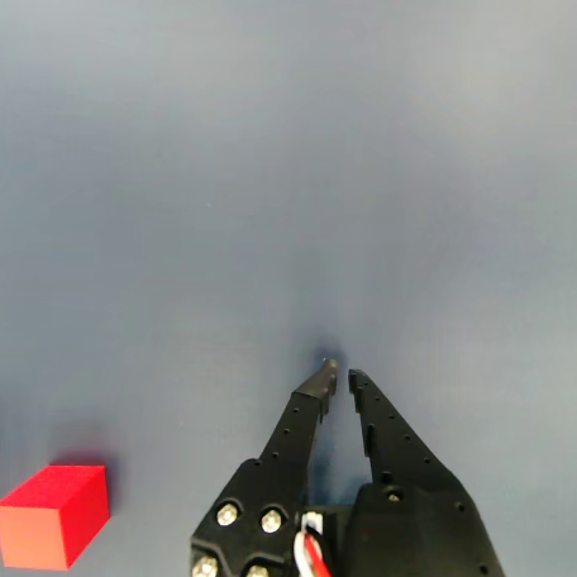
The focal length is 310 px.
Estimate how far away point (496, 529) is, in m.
0.171
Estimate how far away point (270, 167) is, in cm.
15.7
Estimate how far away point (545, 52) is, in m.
0.160
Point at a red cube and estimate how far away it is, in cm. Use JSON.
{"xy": [51, 516], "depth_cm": 12.4}
